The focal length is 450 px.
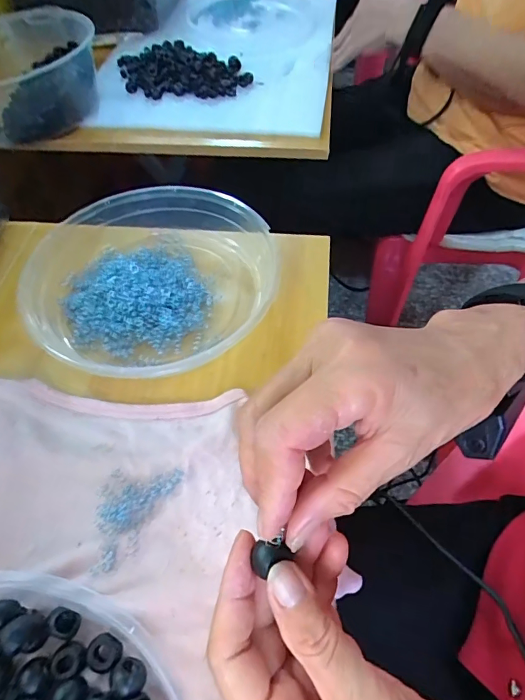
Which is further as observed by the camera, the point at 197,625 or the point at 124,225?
the point at 124,225

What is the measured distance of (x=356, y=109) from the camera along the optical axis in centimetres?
73.3

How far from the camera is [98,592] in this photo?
0.257 meters

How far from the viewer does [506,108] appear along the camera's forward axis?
58.5cm

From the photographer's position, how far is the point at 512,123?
23.28 inches

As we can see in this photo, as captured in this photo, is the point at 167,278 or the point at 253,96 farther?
the point at 253,96

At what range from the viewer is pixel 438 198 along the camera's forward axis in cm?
63.2

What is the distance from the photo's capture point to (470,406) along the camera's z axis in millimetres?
186

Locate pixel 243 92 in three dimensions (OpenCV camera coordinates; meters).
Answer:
(-0.028, -0.381, 0.660)

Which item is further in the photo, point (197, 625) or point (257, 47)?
point (257, 47)

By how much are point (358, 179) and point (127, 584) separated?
588 mm

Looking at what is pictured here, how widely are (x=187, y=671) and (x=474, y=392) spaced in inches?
8.07

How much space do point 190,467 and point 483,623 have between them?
25.4cm

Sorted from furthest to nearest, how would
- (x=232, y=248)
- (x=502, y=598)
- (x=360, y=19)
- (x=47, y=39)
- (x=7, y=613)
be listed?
(x=47, y=39) → (x=360, y=19) → (x=232, y=248) → (x=502, y=598) → (x=7, y=613)

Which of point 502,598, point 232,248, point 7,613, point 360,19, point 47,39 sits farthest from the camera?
point 47,39

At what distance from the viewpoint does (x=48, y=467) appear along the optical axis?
1.000 ft

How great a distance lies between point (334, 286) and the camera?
1.099 metres

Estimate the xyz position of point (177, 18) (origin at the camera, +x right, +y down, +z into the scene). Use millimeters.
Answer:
(-149, -581, 783)

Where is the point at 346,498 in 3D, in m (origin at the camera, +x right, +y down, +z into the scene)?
(0.033, 0.059, 0.178)

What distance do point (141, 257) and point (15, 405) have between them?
0.508ft

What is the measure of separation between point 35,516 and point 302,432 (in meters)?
0.216

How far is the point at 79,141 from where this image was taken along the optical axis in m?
0.615

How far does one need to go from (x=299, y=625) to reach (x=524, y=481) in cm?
35.0
